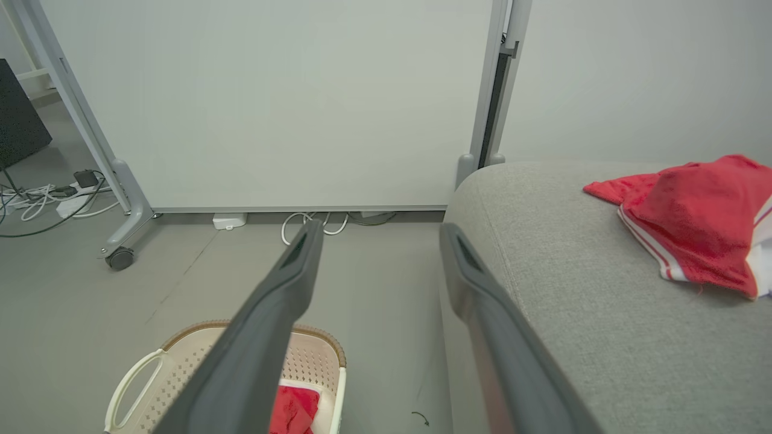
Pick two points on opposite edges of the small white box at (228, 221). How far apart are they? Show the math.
Actual size ≈ 9.7 cm
Endpoints: (213, 221), (245, 221)
Size in pixels = 245 − 213 = 32 px
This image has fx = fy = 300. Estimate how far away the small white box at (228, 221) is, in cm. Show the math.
Distance = focal length × actual size / size in pixels = 300 × 9.7 / 32 = 90.9 cm
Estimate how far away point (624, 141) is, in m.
0.730
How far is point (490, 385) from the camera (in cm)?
6.4
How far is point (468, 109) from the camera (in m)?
0.702
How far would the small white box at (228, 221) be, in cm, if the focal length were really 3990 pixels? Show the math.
Distance = focal length × actual size / size in pixels = 3990 × 9.7 / 32 = 1209.5 cm
